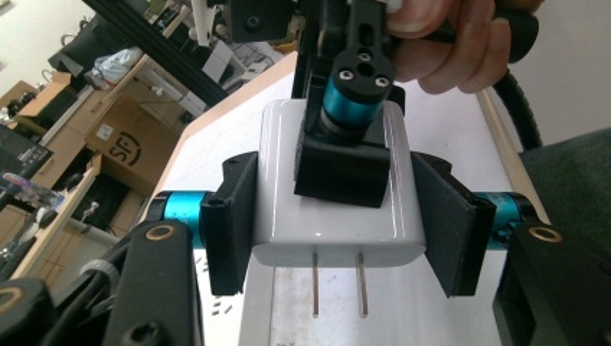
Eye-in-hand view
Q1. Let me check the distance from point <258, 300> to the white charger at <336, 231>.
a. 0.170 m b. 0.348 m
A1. a. 0.170 m

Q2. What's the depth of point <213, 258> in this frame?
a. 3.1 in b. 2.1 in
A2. a. 3.1 in

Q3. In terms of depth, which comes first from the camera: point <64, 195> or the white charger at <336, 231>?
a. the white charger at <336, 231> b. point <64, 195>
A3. a. the white charger at <336, 231>

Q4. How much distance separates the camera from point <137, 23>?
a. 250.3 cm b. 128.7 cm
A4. b. 128.7 cm

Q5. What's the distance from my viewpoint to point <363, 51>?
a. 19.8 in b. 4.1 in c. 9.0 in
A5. b. 4.1 in

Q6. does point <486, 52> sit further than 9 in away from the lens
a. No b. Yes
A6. a. No

